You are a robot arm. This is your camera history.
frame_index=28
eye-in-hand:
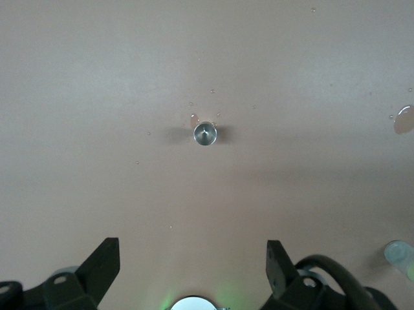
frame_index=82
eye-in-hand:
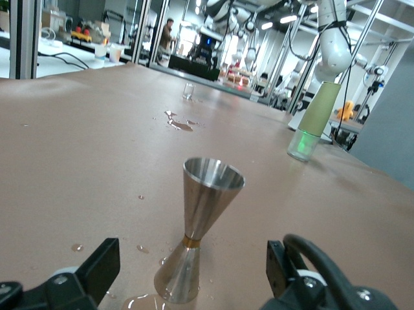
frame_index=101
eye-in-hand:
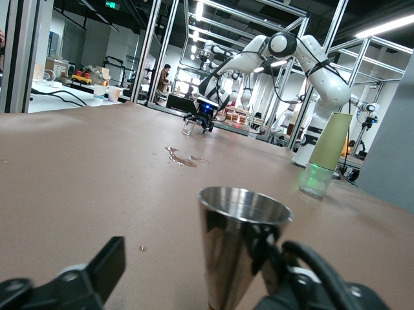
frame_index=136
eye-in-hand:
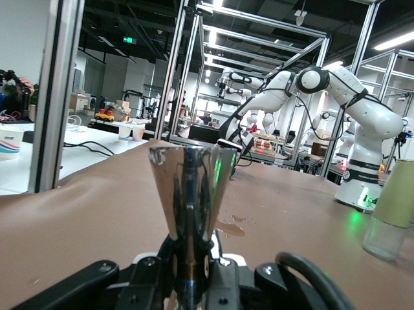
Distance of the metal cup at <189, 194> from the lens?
11.0 cm
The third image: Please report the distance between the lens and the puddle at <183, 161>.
63.9 cm
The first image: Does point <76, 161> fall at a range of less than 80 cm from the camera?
yes
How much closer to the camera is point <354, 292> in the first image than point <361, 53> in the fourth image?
148.6 cm
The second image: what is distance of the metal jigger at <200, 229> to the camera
18.7 cm
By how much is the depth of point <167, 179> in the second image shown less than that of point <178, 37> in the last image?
116.0 cm
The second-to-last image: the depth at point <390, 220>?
66.0 cm
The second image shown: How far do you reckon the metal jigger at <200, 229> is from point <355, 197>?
53.7 cm
